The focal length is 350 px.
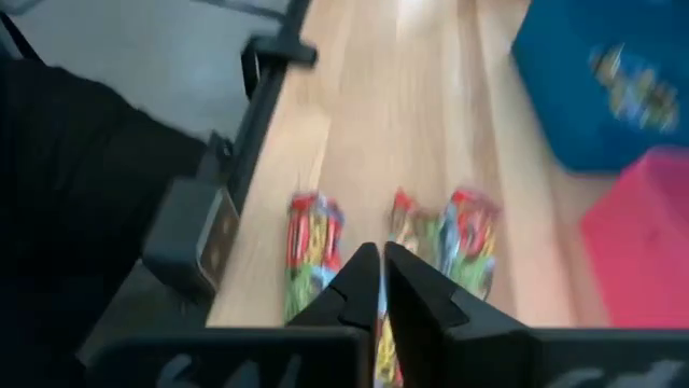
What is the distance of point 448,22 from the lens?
15.66 inches

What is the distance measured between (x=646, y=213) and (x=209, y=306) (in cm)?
26.3

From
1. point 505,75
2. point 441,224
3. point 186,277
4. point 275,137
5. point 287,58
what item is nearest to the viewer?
point 186,277

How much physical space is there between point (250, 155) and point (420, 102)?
0.160m

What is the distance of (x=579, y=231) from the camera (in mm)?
267

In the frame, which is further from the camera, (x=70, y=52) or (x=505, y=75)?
(x=70, y=52)

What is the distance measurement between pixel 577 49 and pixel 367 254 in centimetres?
28.4

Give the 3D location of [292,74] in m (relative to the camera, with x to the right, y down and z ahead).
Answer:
(-0.048, -0.106, 0.308)

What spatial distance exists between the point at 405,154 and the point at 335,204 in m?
0.077

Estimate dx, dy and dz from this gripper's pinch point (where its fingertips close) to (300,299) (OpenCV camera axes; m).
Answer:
(-0.036, 0.040, 0.086)

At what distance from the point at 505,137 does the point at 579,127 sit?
59 millimetres

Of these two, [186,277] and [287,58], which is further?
[287,58]

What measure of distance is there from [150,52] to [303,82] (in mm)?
1193

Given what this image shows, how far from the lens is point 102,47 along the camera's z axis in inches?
46.77

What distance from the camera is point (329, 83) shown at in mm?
309

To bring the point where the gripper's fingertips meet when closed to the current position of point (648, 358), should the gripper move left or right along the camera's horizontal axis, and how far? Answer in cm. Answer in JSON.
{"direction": "right", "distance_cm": 2.0}

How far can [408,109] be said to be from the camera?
0.308m

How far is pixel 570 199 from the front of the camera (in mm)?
283

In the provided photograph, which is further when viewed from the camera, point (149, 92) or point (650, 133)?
point (149, 92)

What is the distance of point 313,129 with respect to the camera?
278mm

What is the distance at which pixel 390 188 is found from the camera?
10.20 inches

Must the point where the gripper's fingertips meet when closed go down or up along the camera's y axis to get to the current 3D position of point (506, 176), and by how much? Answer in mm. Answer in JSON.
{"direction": "up", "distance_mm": 34}

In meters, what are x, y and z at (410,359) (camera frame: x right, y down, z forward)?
(0.014, 0.037, 0.077)

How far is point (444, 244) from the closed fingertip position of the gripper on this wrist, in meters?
0.120

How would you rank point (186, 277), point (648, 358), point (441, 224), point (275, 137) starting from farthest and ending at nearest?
point (275, 137) > point (441, 224) > point (186, 277) > point (648, 358)

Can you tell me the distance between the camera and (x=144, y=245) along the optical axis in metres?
0.153

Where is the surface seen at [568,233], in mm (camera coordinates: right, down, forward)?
(170, 29, 264)
